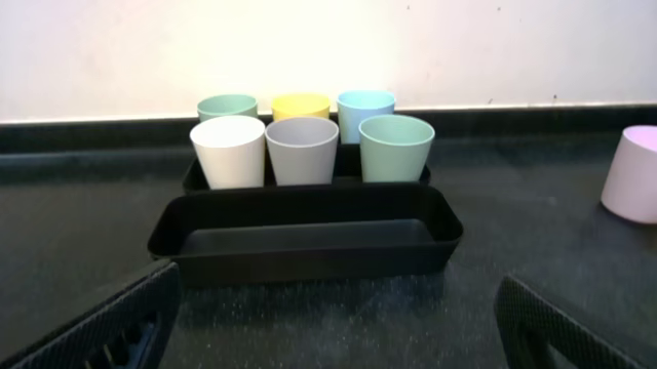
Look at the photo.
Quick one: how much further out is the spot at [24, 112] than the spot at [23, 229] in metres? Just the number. 0.112
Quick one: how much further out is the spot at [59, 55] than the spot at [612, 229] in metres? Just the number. 0.086
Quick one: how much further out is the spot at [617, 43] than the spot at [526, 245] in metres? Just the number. 0.148
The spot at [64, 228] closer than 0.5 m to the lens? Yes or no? Yes
